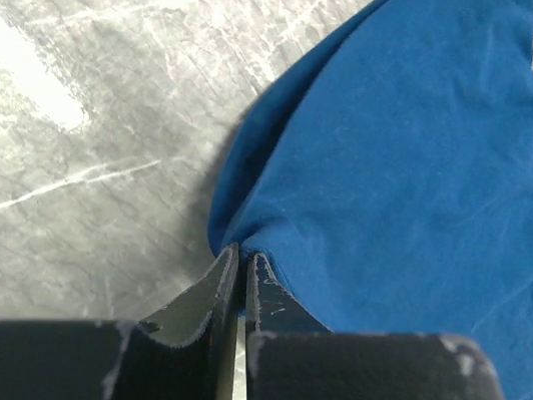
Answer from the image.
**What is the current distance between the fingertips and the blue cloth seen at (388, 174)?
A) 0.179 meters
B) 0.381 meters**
A) 0.179 meters

